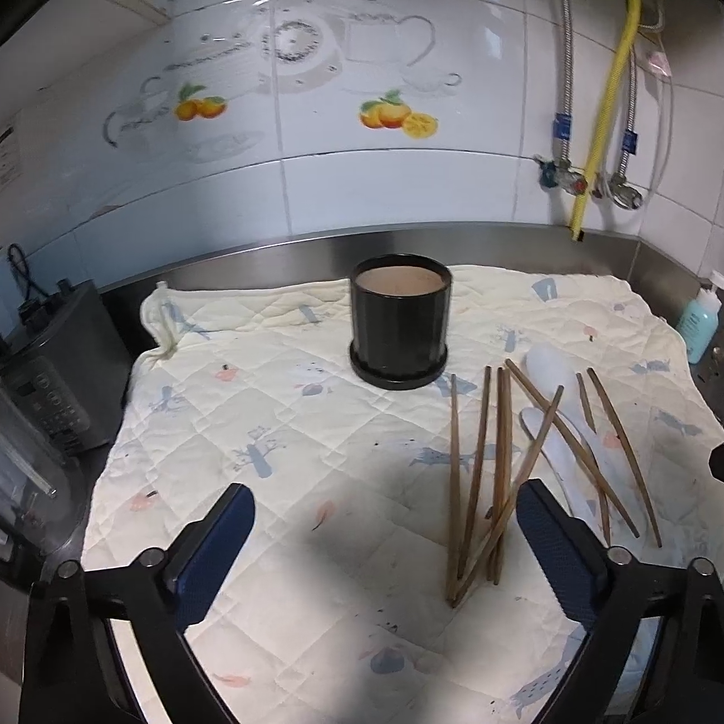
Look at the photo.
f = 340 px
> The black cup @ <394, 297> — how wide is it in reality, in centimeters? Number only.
9.4
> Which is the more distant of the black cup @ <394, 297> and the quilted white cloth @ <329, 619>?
black cup
